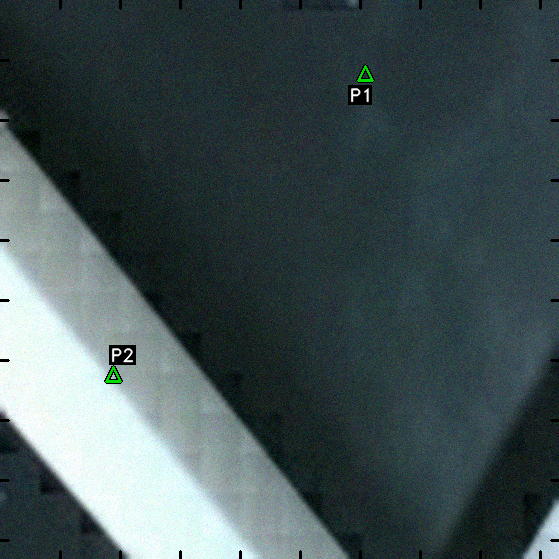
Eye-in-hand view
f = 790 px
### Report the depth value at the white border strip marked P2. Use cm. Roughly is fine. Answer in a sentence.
From the lens, the white border strip marked P2 is about 19 centimetres away.

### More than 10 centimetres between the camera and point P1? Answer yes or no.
Yes.

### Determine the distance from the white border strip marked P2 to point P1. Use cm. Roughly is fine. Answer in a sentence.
In the real scene, the white border strip marked P2 and point P1 are separated by 7 centimetres, point to point.

